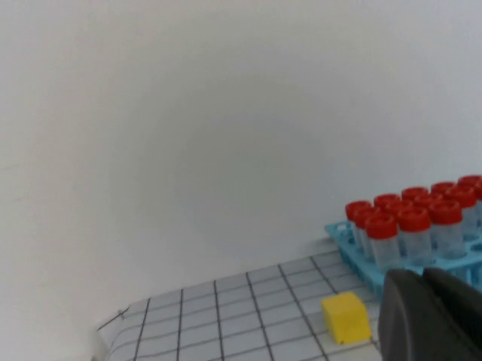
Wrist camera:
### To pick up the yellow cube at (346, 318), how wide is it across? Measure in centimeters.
4.7

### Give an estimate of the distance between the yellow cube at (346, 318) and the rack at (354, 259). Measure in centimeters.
9.5

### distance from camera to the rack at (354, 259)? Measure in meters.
0.538

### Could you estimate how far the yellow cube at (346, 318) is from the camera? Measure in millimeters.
459

